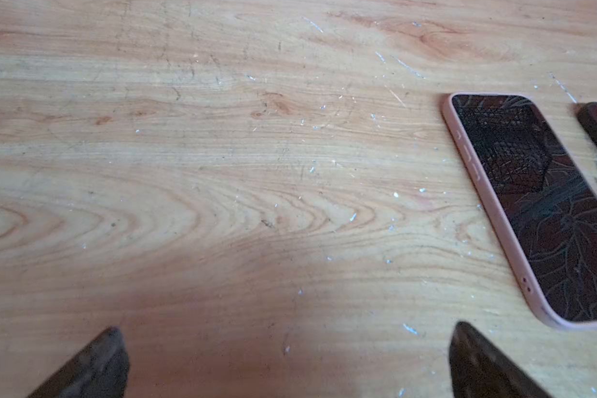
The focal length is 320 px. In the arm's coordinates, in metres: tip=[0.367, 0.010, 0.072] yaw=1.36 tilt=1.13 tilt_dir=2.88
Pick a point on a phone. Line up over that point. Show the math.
Phone: at (585, 280)
Where the gripper would land: (265, 371)
Offset right in the image ≈ 0.170 m
Offset up in the image ≈ 0.038 m
Image right, in the arm's axes = (cos(yaw), sin(yaw)) = (cos(1.36), sin(1.36)) = (0.209, 0.978)
Image up, in the arm's axes = (-sin(yaw), cos(yaw)) = (-0.978, 0.209)
Move = offset right * image right + offset up * image up = 0.170 * (0.209, 0.978) + 0.038 * (-0.978, 0.209) = (-0.002, 0.174) m
Goal = tip + move = (0.367, 0.010) + (-0.002, 0.174) = (0.365, 0.184) m
Length of the move = sqrt((-0.002)^2 + 0.174^2) = 0.174 m
Lined up to begin with (within 0.02 m)? 0.174 >= 0.02, so no
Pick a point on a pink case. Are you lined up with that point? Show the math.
Pink case: at (521, 266)
Where the gripper would land: (265, 371)
Offset right in the image ≈ 0.138 m
Offset up in the image ≈ 0.046 m
Image right, in the arm's axes = (cos(yaw), sin(yaw)) = (cos(1.36), sin(1.36)) = (0.209, 0.978)
Image up, in the arm's axes = (-sin(yaw), cos(yaw)) = (-0.978, 0.209)
Move = offset right * image right + offset up * image up = 0.138 * (0.209, 0.978) + 0.046 * (-0.978, 0.209) = (-0.016, 0.145) m
Goal = tip + move = (0.367, 0.010) + (-0.016, 0.145) = (0.351, 0.155) m
Length of the move = sqrt((-0.016)^2 + 0.145^2) = 0.146 m
Lined up (within 0.02 m)? 0.146 >= 0.02, so no
